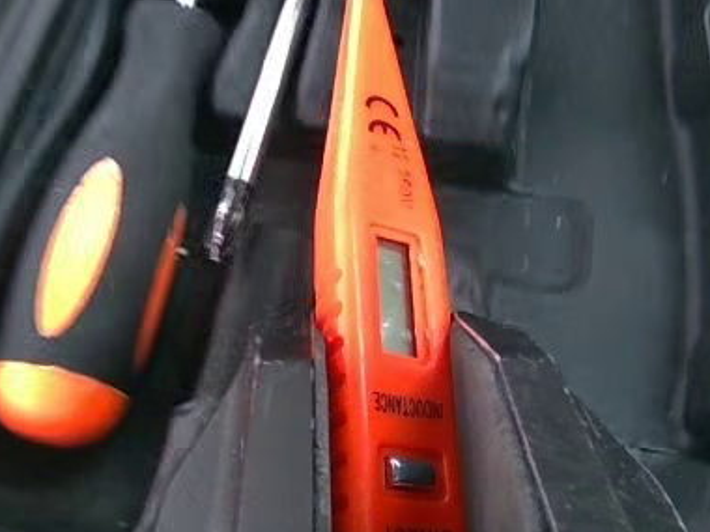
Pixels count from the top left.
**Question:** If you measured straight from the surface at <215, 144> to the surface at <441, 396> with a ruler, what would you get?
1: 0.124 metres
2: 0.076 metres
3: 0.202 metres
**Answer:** 2

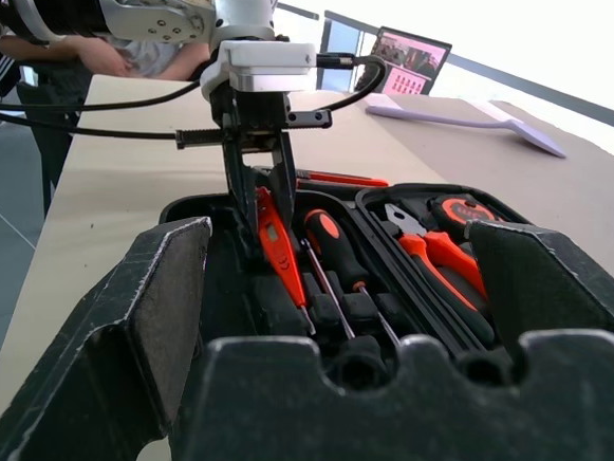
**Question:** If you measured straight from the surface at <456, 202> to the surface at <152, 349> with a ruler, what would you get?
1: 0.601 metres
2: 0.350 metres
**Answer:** 2

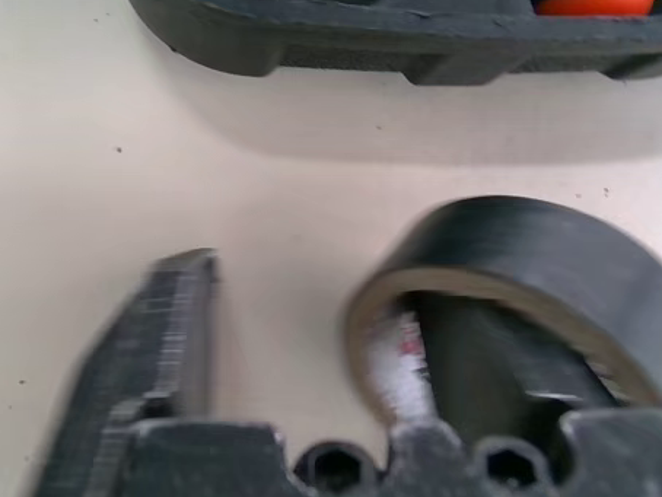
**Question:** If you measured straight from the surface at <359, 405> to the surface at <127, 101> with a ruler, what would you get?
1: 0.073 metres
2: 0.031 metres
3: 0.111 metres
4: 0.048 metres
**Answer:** 1

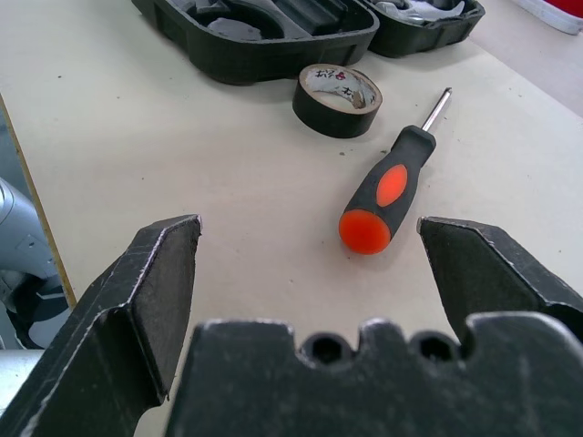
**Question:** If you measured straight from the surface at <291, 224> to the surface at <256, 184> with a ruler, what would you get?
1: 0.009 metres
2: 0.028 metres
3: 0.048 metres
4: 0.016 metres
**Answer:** 2

